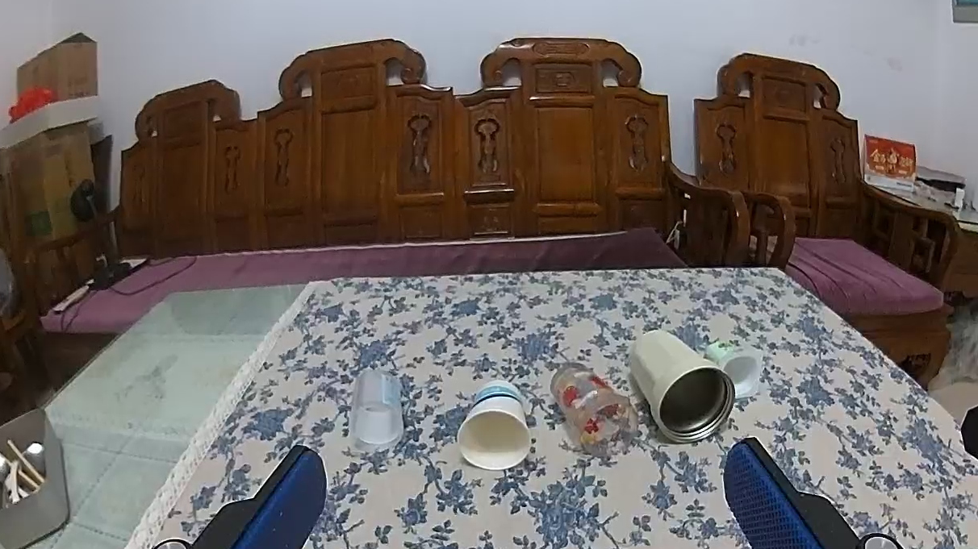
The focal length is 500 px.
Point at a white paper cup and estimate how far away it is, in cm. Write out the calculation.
Position in the image: (494, 437)
Opposite edges: (481, 467), (518, 389)
Size in pixels = √((518 − 481)² + (467 − 389)²) = 86 px
Physical size ≈ 8.9 cm
Distance = focal length × physical size ÷ size in pixels = 500 × 8.9 ÷ 86 = 51.7 cm
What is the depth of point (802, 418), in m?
0.528
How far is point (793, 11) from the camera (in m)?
1.415
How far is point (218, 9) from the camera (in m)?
1.336
